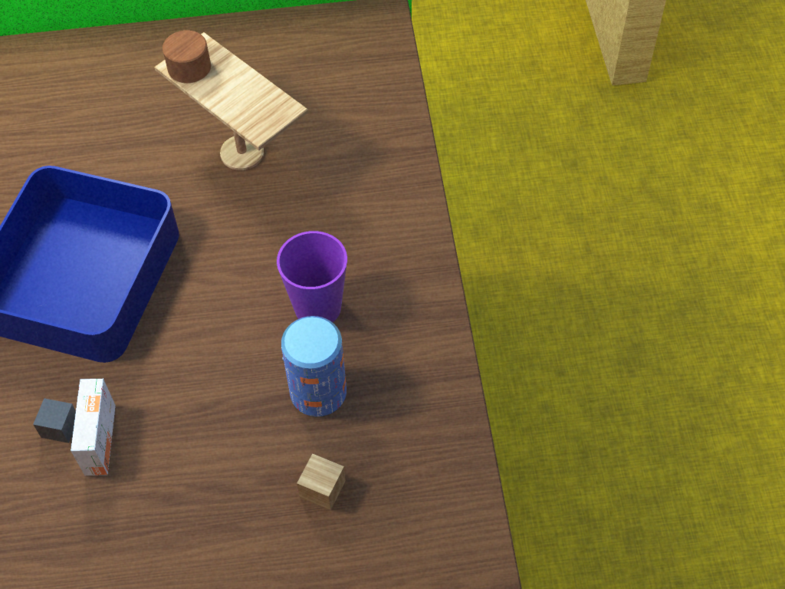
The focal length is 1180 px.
(1) How do the can at pixel [314, 365] and the bin at pixel [81, 261] compare, which is closer to the camera?
A. the bin B. the can
Solution: B.
(2) How do the cup at pixel [313, 269] and the surface at [573, 68] compare, which is closer to the camera?
A. the surface at [573, 68] B. the cup at pixel [313, 269]
Solution: B.
(3) How do the surface at [306, 355] and the surface at [77, 249] compare, which is closer to the camera?
A. the surface at [306, 355] B. the surface at [77, 249]
Solution: A.
(4) What's the depth of the cylinder at pixel [186, 56] in this frame?
A. 145 cm B. 69 cm
Solution: A.
(5) Compute the depth of the surface at [68, 262] in camera coordinates.
A. 149 cm B. 77 cm C. 40 cm
Solution: A.
(6) distance from camera to the surface at [320, 280]?
A. 145 cm B. 80 cm
Solution: A.
(7) Estimate how far from the lens the surface at [31, 228] is.
A. 152 cm B. 499 cm C. 275 cm D. 83 cm
Solution: A.
(8) How far is the surface at [306, 355] located from the cylinder at pixel [186, 56]?
A. 20 cm B. 43 cm C. 9 cm D. 94 cm
Solution: B.
